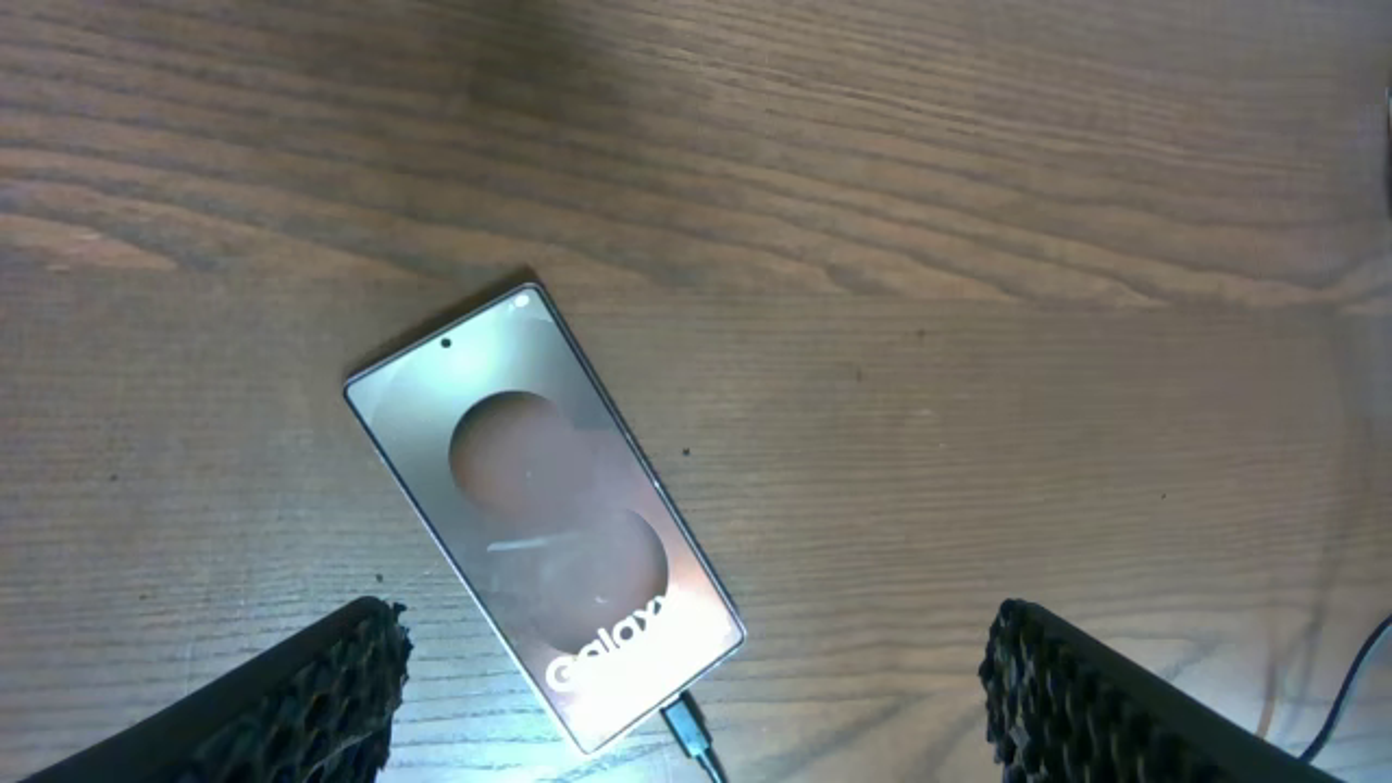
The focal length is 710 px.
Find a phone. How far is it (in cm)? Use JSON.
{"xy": [490, 420], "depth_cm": 25.6}
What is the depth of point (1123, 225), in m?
0.370
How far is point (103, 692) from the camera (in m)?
0.223
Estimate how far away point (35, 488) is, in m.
0.220
